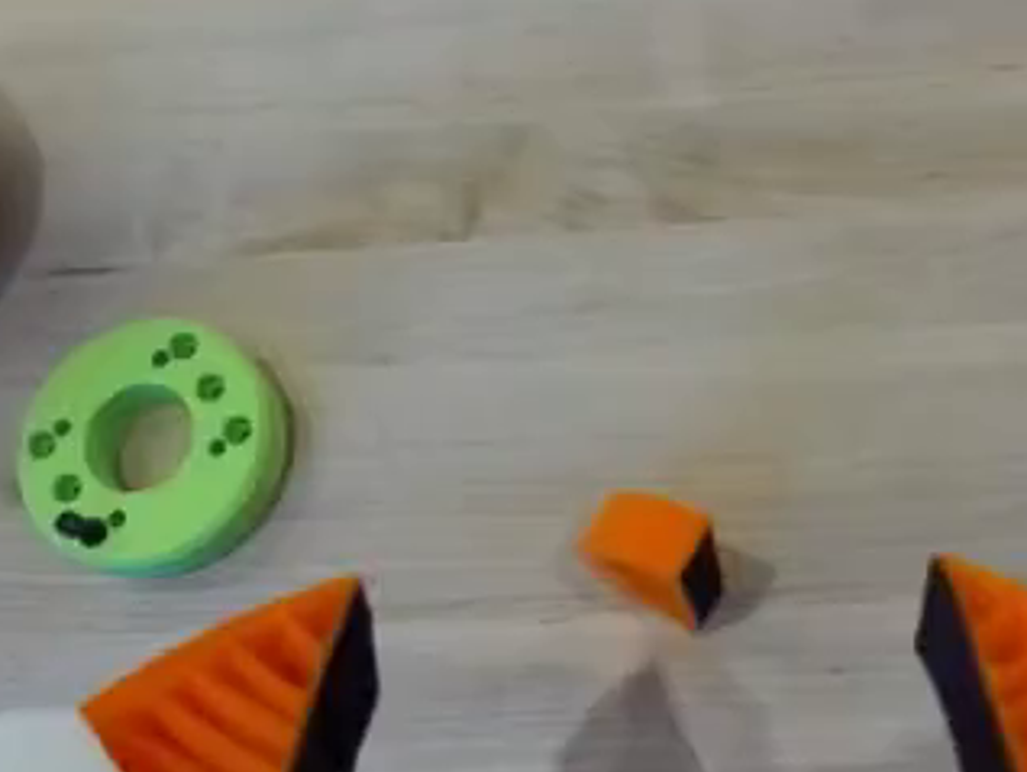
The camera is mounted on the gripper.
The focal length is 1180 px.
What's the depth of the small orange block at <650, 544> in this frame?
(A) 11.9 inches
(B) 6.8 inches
(A)

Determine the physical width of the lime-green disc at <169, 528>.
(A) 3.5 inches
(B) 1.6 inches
(A)

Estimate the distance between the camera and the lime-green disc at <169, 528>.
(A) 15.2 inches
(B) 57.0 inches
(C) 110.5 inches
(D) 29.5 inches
(A)

